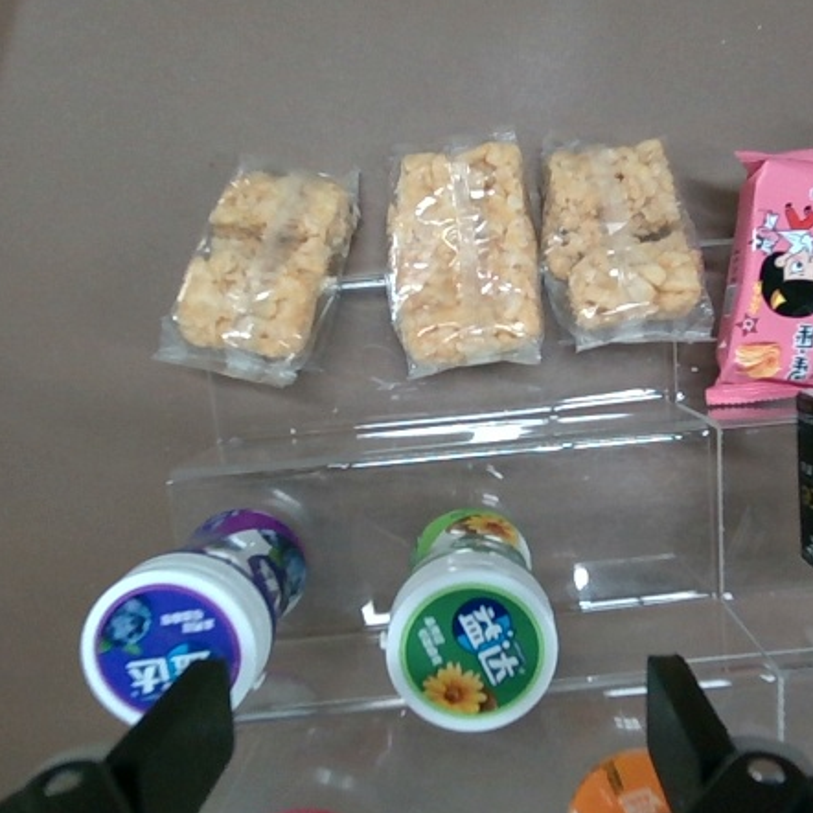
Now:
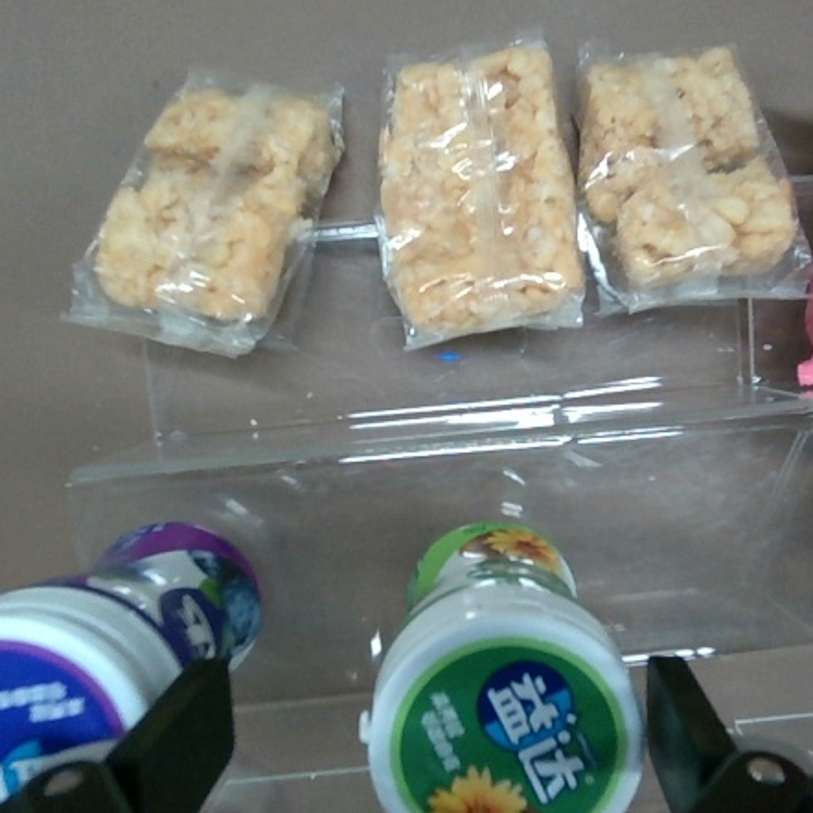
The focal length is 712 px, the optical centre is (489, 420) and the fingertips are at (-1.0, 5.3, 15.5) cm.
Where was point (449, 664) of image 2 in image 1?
[435, 600]
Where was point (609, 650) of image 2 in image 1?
[536, 593]
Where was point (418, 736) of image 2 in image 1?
[416, 643]
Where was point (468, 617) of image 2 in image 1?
[449, 571]
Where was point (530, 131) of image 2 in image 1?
[502, 211]
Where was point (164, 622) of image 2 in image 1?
[254, 576]
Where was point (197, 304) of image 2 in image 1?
[254, 347]
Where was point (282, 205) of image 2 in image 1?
[314, 267]
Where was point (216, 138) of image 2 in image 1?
[263, 216]
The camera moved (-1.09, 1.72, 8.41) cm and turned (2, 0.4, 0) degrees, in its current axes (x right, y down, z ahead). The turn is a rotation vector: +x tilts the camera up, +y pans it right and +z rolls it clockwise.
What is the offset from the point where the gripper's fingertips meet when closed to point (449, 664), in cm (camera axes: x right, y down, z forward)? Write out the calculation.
Match in image 1: (435, 600)
Lens distortion: small
Corrected for the turn = (435, 600) rotated by (-2, -0.4, 0) degrees = (429, 627)
Parallax in y = 627 - 664 = -37 px
Pixels from centre = 627 - 420 = 207 px
Depth = (focal length * move down - pixels from centre * move ahead) / parallax = (712 * 1.72 - 207 * 8.41) / (-37) = (1224.64 - 1740.87) / (-37) = -516.23 / (-37) = 14.0 cm
Right of the camera = (x - centre x) * depth / focal length = (449 - 489) * 14.0 / 712 = -0.8 cm
Down from the camera = (y - centre y) * depth / focal length = (664 - 420) * 14.0 / 712 = 4.8 cm
From the fingertips = (right, down, depth) - fingertips = (-0.8, 4.8, 14.0) - (-1.0, 5.3, 15.5) = (0.2, -0.5, -1.5) cm
Between the fingers? yes
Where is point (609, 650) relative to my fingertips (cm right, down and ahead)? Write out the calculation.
Match in image 1: (536, 593)
Lens distortion: small
Corrected for the turn = (536, 593) rotated by (-2, -0.4, 0) degrees = (531, 619)
Parallax in x = 531 - 609 = -78 px
Pixels from centre = 531 - 489 = 42 px
Depth = (focal length * move right - pixels from centre * move ahead) / parallax = (712 * (-1.09) - 42 * 8.41) / (-78) = (-776.08 - 353.22) / (-78) = -1129.3 / (-78) = 14.5 cm
Right of the camera = (x - centre x) * depth / focal length = (609 - 489) * 14.5 / 712 = 2.4 cm
Down from the camera = (y - centre y) * depth / focal length = (650 - 420) * 14.5 / 712 = 4.7 cm
From the fingertips = (right, down, depth) - fingertips = (2.4, 4.7, 14.5) - (-1.0, 5.3, 15.5) = (3.4, -0.6, -1.0) cm
Between the fingers? maybe
